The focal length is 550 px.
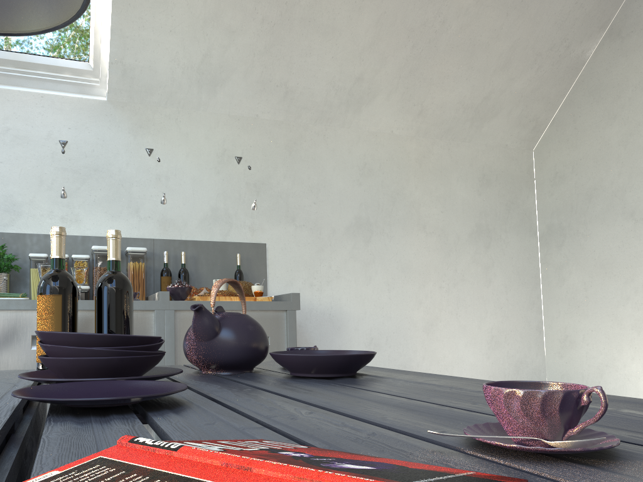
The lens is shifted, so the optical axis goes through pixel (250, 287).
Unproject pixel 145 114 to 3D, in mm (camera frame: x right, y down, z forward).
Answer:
(-691, -1132, 3585)

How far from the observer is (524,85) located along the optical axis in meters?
4.15

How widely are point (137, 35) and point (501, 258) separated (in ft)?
10.4

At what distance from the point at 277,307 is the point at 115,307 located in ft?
6.34

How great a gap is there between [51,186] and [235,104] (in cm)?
133

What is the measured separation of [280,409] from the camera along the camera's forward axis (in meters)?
0.71

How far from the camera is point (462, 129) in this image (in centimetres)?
430

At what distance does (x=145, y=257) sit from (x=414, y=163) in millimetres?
2224

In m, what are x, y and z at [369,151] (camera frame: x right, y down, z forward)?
(0.88, -1.02, 4.10)

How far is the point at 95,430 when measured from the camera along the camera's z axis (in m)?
0.58

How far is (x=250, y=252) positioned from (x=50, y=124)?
1486 millimetres

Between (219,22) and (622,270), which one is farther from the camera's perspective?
(622,270)

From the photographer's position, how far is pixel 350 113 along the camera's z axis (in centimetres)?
398

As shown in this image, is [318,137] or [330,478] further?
[318,137]

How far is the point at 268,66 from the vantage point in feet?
11.8

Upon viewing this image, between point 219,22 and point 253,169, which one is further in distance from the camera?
point 253,169

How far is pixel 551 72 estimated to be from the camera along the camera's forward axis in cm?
412

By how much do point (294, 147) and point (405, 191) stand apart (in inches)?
37.3

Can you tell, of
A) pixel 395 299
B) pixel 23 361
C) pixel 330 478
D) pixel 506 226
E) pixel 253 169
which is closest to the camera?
pixel 330 478

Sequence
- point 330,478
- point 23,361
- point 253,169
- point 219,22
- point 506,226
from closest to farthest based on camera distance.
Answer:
point 330,478 → point 23,361 → point 219,22 → point 253,169 → point 506,226

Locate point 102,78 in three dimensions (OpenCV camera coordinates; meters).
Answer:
(-0.95, -1.33, 3.49)

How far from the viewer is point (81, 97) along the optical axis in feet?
11.4

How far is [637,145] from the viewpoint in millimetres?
3759
